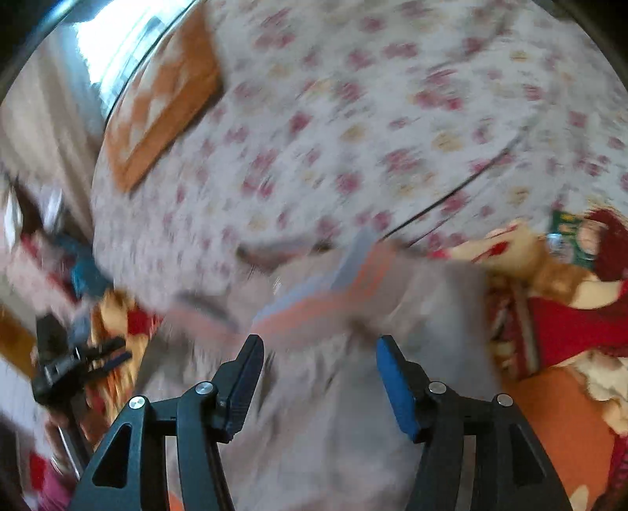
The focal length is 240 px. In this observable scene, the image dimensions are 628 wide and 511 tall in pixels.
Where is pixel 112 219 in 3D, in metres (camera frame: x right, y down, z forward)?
(-0.596, -0.171, 0.506)

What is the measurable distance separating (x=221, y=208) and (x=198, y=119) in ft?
0.511

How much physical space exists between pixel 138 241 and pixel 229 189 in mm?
398

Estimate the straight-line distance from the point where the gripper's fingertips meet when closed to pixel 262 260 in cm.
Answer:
20.4

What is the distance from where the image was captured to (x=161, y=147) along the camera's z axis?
31.6 centimetres

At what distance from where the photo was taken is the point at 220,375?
0.085 metres

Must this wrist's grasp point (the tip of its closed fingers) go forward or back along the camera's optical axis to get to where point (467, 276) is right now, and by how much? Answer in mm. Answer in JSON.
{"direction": "forward", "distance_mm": 51}

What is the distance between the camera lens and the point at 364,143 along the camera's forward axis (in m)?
0.232

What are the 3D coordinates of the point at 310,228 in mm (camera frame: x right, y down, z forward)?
(-6, -59, 289)

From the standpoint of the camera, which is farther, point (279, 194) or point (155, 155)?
point (155, 155)

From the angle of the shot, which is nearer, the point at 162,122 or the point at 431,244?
the point at 431,244

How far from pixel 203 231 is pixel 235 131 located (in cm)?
17.2

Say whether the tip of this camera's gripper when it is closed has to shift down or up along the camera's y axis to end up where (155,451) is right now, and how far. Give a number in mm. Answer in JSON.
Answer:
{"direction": "down", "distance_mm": 20}

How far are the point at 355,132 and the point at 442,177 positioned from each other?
107 millimetres

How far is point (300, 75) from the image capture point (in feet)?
0.733

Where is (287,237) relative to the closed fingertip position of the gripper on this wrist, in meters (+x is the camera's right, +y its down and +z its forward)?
(-0.037, -0.088, 0.175)

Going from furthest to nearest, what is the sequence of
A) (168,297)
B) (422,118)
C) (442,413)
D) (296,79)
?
(168,297)
(296,79)
(422,118)
(442,413)

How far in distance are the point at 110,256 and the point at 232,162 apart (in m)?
0.674

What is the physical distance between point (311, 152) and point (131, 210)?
1.623 ft

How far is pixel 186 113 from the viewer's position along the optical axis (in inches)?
10.54

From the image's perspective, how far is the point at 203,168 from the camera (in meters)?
0.326

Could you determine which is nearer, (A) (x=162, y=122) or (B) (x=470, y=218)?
(B) (x=470, y=218)

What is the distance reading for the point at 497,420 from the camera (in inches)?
2.05

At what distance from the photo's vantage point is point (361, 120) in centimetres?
22.6

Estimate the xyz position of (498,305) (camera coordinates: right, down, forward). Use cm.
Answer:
(16.0, 2.4, 16.7)

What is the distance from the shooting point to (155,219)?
0.433 meters

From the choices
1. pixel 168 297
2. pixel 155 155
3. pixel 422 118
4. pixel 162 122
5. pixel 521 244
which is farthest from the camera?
pixel 168 297
